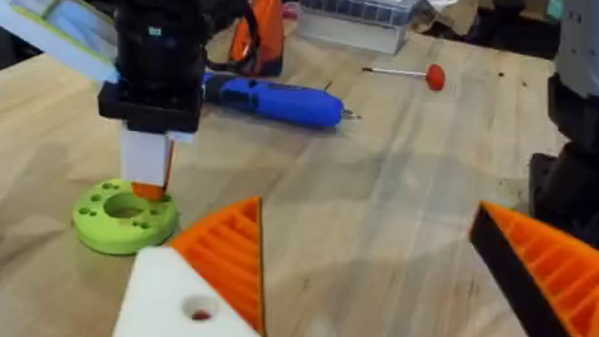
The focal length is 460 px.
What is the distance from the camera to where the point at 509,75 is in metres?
0.80

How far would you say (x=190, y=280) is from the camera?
0.450ft

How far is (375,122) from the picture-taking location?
24.33 inches

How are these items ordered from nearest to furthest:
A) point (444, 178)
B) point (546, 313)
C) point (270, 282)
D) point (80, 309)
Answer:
point (546, 313) → point (80, 309) → point (270, 282) → point (444, 178)

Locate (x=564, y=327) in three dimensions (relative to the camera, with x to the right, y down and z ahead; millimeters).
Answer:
(83, 50, 150)

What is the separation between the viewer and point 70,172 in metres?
0.46

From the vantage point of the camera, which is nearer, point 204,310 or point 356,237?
point 204,310

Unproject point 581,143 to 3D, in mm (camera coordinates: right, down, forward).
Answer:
(235, -20, 412)

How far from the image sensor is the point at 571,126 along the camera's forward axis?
41.5 cm

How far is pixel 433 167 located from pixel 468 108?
18.5cm

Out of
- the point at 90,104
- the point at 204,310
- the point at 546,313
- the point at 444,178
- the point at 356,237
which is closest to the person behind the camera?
the point at 204,310

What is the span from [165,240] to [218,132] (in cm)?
19.4

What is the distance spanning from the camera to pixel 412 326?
0.35 metres

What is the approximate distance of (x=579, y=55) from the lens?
0.38 m

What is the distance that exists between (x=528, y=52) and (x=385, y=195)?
1.42m

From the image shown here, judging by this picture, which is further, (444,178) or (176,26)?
(444,178)

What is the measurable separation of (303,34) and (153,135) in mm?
603

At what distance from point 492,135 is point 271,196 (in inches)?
12.76

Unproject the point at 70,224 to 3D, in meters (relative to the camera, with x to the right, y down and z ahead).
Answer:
(-0.204, 0.049, 0.395)

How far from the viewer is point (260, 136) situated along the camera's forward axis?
558 millimetres

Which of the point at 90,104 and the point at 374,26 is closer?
the point at 90,104

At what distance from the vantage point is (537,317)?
164 millimetres

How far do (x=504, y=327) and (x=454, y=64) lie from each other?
22.18 inches
